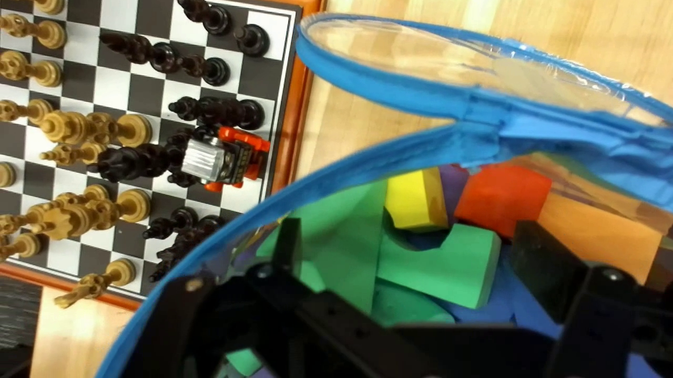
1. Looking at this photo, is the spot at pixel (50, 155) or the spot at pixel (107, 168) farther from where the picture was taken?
spot at pixel (50, 155)
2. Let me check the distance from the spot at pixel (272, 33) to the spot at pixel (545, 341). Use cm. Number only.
35.3
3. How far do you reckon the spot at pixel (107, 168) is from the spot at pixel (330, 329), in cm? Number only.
27.3
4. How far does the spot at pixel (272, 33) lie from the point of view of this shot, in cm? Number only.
37.0
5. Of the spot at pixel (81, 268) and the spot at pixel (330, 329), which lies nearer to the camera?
spot at pixel (330, 329)
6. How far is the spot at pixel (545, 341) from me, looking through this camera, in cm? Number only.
9.0
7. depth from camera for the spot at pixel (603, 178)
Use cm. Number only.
11.7
